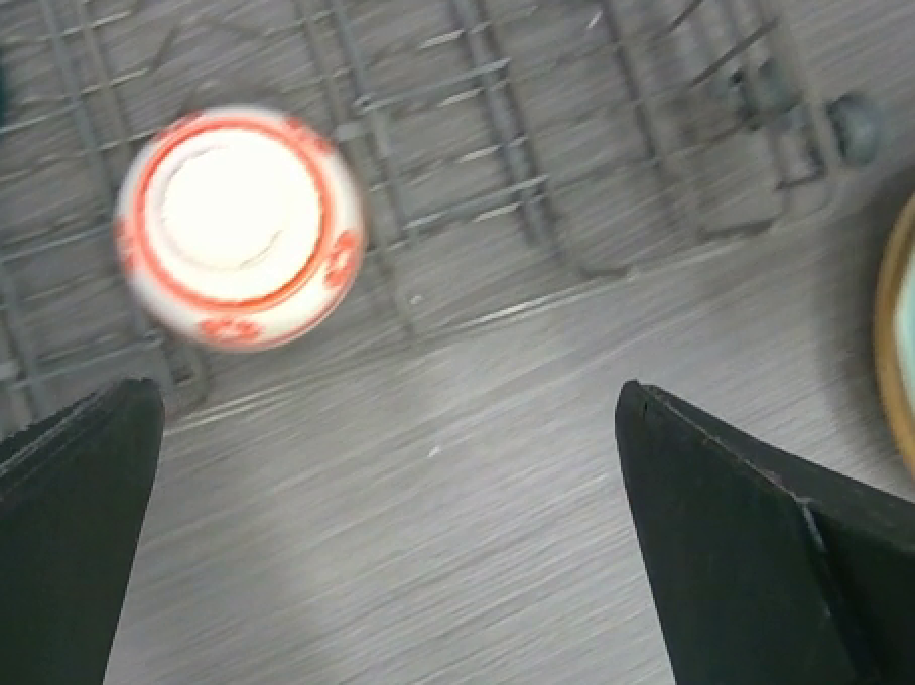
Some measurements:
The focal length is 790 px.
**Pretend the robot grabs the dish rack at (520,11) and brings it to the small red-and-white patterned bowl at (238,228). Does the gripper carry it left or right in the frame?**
Left.

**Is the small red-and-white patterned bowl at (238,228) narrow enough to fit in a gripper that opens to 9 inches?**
Yes.

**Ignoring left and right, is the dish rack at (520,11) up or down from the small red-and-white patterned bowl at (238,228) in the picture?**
Up.

